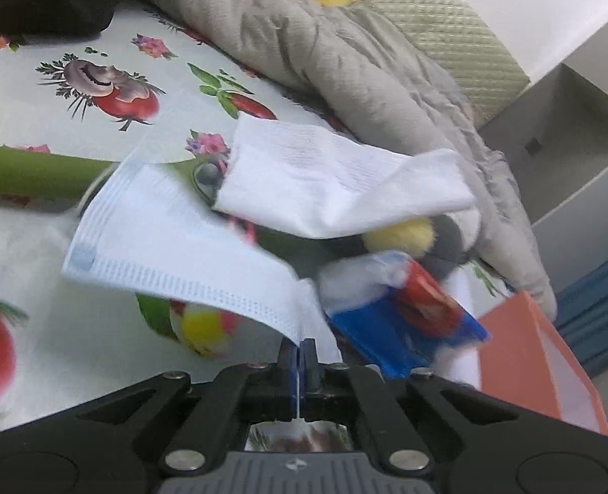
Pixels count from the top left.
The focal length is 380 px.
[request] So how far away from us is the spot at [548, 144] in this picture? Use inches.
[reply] Around 73 in
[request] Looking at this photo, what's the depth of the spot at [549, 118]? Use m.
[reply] Around 1.76 m
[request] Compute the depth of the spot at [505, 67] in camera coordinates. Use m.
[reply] Around 1.59 m
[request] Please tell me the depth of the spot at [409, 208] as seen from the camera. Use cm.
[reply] Around 25 cm
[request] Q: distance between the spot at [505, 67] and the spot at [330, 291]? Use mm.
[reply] Around 1939 mm
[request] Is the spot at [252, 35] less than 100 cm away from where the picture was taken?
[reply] Yes
